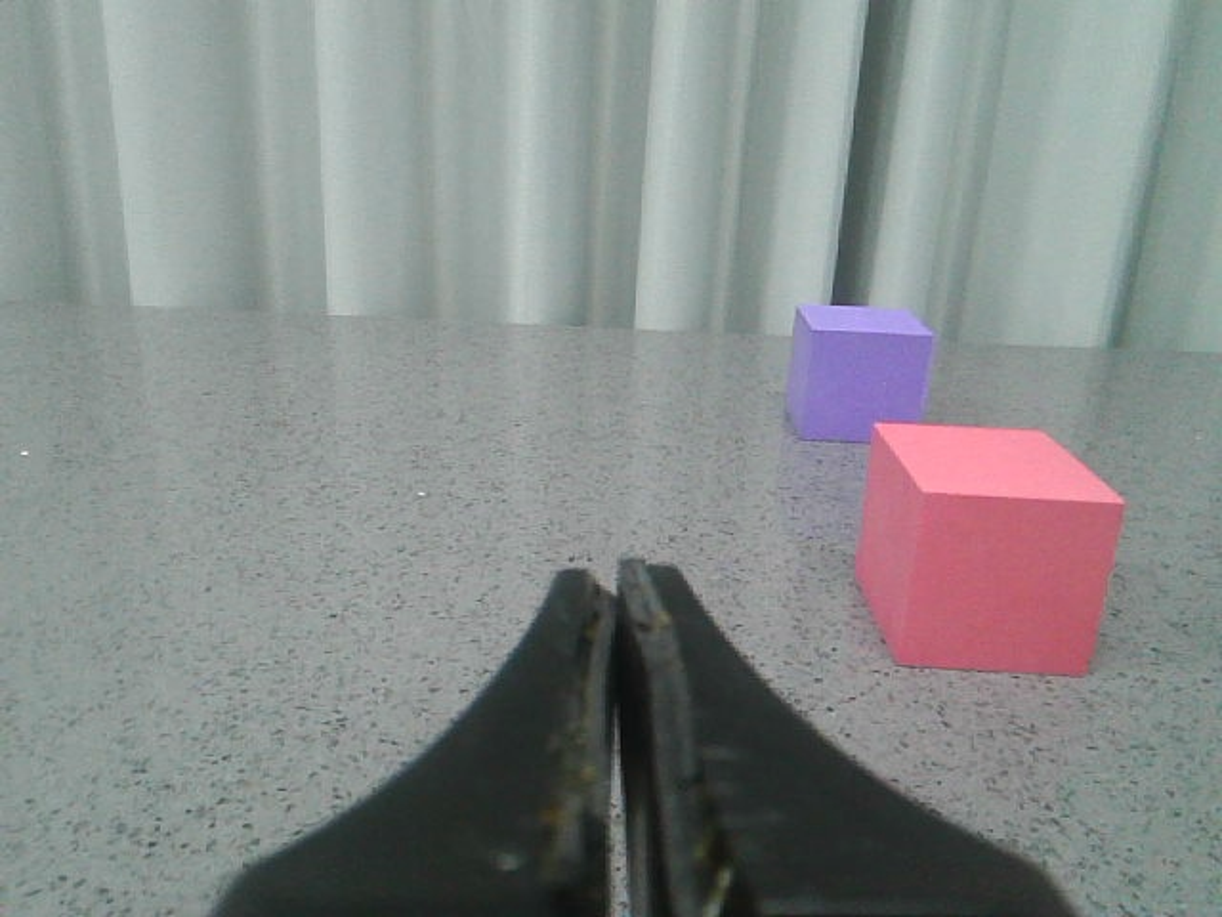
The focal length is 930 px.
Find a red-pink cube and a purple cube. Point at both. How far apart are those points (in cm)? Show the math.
Red-pink cube: pixel (990, 530), depth ~ 28.1 cm
Purple cube: pixel (860, 367), depth ~ 47.6 cm
Gap in the image plane ~ 6.0 cm
Depth gap = 47.6 - 28.1 = 19.5 cm
Total distance = sqrt(gap in the image plane**2 + depth gap**2) = sqrt(6.0**2 + 19.5**2) = 20.4 cm
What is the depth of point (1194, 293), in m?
0.721
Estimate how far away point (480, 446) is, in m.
0.462
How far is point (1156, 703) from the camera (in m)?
0.285
